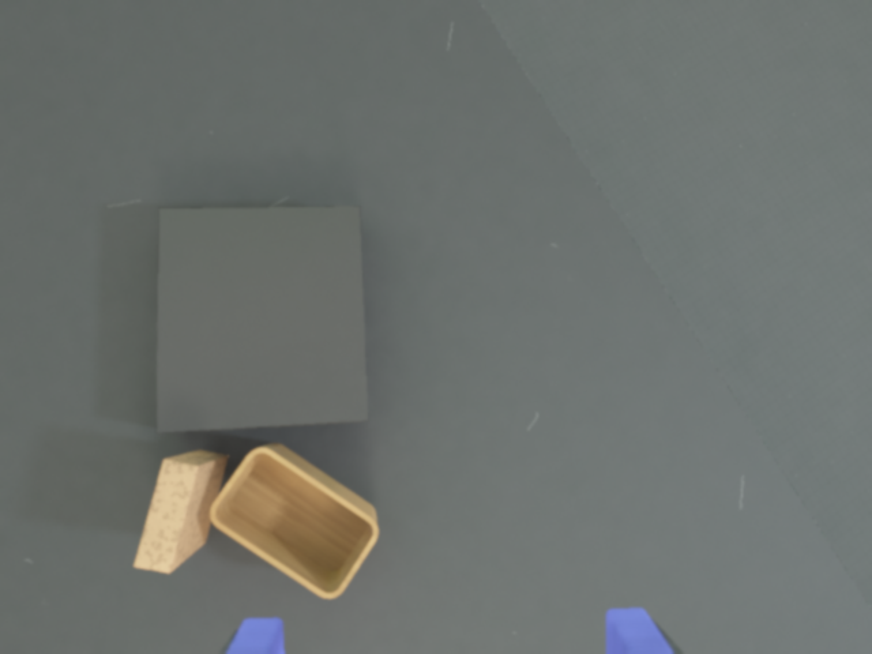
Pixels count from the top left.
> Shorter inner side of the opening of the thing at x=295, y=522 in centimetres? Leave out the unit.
4.5
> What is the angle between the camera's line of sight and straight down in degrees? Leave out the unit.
11
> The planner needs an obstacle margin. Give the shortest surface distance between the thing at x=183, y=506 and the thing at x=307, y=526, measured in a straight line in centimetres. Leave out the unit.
0.8
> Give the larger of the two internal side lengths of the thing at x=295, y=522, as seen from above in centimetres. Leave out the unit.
8.3
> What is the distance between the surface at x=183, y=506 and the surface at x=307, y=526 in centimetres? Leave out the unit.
9.3
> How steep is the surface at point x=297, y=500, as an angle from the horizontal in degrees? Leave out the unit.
0
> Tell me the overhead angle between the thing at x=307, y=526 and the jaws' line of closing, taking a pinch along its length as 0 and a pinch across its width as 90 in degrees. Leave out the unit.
35
